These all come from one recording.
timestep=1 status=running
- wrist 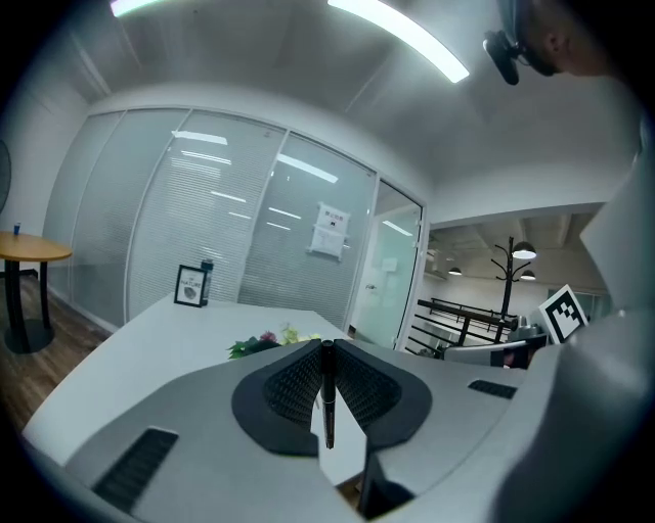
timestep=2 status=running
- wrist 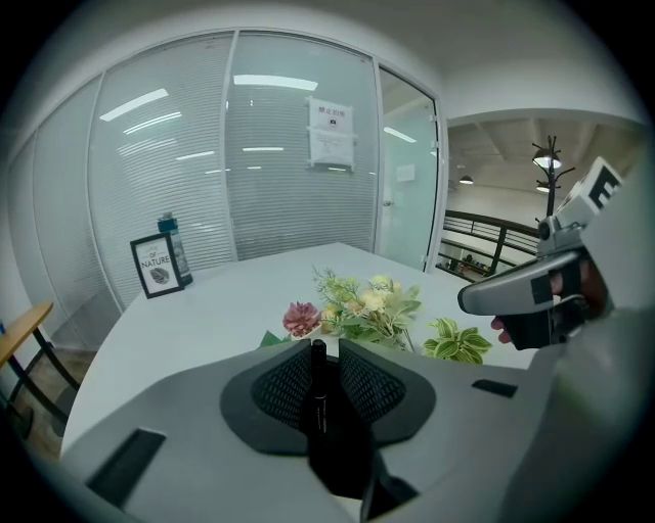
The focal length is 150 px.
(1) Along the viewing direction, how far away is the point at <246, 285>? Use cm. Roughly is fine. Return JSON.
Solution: {"result_cm": 45}
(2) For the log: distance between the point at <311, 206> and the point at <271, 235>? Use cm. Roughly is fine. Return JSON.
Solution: {"result_cm": 32}
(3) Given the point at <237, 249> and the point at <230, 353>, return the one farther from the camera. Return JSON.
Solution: {"result": "point at <237, 249>"}
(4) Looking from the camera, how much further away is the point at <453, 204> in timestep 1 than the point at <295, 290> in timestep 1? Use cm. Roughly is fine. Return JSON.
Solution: {"result_cm": 39}
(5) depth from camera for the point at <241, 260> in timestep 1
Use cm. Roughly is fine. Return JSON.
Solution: {"result_cm": 116}
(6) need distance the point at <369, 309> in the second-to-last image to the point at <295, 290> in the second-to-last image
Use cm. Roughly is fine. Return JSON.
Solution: {"result_cm": 147}
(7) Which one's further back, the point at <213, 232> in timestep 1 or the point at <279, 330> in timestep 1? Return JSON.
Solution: {"result": "point at <213, 232> in timestep 1"}
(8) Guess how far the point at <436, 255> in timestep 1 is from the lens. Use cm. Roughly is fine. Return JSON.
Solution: {"result_cm": 400}
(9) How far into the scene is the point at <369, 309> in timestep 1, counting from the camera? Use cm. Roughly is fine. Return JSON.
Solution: {"result_cm": 234}
